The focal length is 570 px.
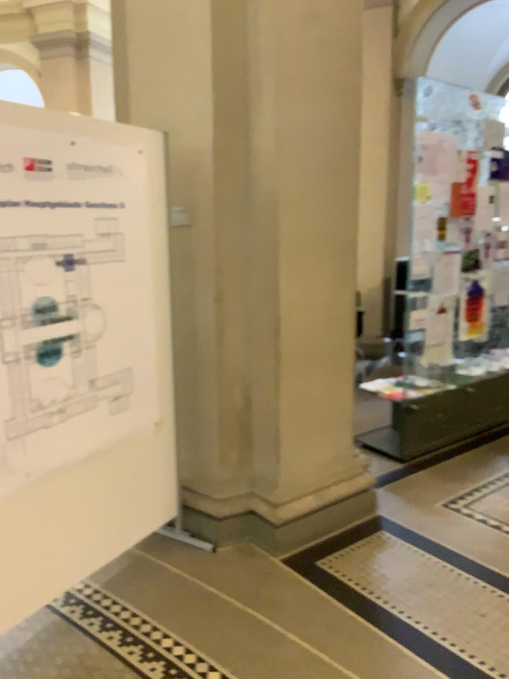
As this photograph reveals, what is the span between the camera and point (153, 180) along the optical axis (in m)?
2.46

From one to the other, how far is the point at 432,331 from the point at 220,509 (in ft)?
6.28

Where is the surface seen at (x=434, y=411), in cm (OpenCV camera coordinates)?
(123, 51, 392)

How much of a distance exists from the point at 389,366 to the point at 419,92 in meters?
1.98

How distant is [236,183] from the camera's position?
2633 millimetres

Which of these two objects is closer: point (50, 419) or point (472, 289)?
point (50, 419)

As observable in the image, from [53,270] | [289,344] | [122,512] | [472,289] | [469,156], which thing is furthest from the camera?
[472,289]

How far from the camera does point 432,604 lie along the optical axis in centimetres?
234

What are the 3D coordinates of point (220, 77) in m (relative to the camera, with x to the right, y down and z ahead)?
(-0.16, -1.15, 2.53)

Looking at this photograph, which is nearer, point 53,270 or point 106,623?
point 53,270

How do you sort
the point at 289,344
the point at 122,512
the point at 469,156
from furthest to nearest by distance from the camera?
the point at 469,156, the point at 289,344, the point at 122,512

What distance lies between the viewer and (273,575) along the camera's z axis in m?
2.55

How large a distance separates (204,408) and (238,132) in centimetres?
131

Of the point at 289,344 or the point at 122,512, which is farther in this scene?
the point at 289,344

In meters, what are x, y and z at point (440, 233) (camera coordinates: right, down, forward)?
(1.19, -0.67, 3.70)

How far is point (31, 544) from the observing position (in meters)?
2.07

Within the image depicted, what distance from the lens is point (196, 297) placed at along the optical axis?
8.86 feet

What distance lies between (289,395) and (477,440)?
2.16 m

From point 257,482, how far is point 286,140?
164 cm

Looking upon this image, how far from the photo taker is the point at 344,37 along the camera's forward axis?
263cm

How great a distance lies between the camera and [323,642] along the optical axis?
213cm

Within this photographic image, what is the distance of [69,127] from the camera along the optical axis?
80.4 inches

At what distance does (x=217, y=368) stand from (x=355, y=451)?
98cm
